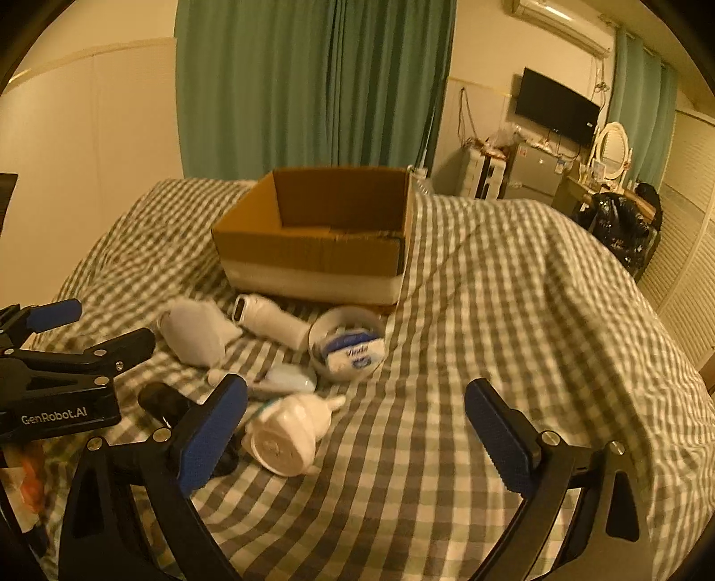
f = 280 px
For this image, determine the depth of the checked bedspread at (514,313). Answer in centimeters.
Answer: 26.4 cm
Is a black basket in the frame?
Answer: nope
